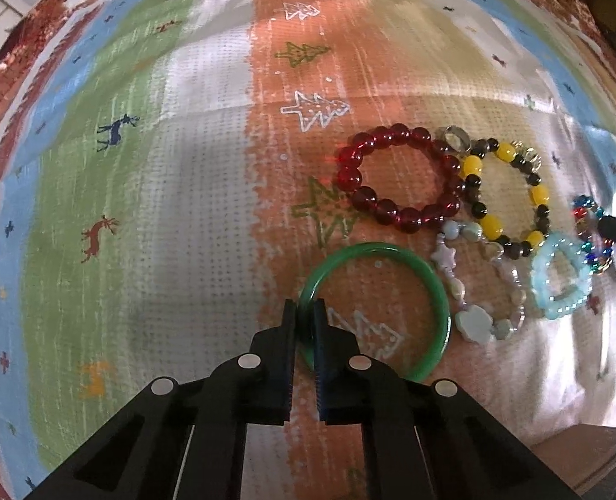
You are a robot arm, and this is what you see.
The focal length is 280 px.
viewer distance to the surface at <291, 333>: 9.6 cm
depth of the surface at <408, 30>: 18.6 cm
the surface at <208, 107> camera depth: 15.8 cm
